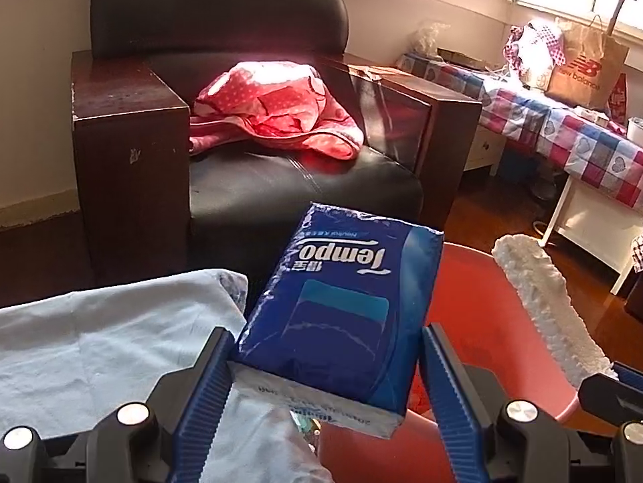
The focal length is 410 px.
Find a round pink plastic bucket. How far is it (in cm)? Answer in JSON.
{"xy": [397, 481], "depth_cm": 28.9}
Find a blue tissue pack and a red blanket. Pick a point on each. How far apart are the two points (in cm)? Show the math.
Blue tissue pack: pixel (330, 342), depth ≈ 11.5 cm
Red blanket: pixel (271, 103), depth ≈ 95.4 cm
Difference across the image ≈ 36.7 cm
Depth difference = 95.4 - 11.5 = 83.9 cm
Total distance = √(difference across the image² + depth difference²) = √(36.7² + 83.9²) = 91.6 cm
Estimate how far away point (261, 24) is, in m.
1.089
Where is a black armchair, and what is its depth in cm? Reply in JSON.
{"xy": [170, 25], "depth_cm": 94.4}
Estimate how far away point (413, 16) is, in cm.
170.0
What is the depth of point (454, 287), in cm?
41.6
